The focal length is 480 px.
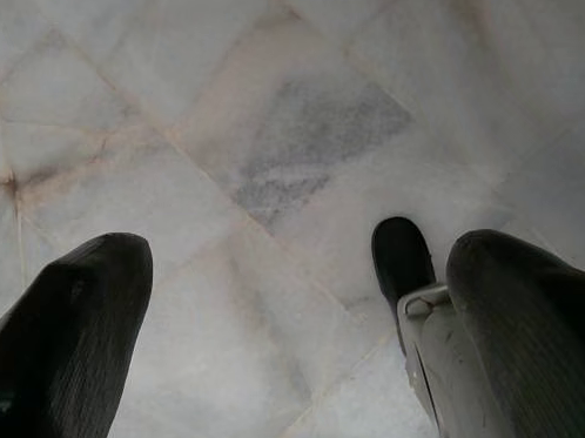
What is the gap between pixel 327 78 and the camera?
0.658 meters

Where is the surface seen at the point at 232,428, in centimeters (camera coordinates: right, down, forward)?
(-8.6, 29.8, 67.4)

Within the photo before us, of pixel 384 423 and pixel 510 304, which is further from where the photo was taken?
pixel 384 423

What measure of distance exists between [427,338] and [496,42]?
19.61 inches

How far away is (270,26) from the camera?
26.26 inches

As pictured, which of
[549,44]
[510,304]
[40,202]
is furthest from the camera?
[40,202]

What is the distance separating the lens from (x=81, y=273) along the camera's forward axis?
72 millimetres

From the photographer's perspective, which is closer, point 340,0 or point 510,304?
point 510,304

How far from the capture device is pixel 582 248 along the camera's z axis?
0.625 meters

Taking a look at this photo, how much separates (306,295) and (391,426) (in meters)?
0.210

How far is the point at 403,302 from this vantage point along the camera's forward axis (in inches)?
14.09

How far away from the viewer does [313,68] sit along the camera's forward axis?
2.165ft

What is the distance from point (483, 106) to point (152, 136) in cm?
45.7

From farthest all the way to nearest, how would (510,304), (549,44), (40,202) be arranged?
(40,202) → (549,44) → (510,304)

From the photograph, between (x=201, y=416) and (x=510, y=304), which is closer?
(x=510, y=304)

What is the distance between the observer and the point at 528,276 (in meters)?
0.078

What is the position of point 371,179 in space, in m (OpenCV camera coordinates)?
(0.107, -0.054, 0.651)

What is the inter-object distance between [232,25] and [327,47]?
140 millimetres

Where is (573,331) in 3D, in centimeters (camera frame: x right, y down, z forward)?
(3.8, 1.5, 6.6)

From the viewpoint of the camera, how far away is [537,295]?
0.241 feet

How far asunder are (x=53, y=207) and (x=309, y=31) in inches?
17.94

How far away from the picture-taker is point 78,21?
2.309 ft
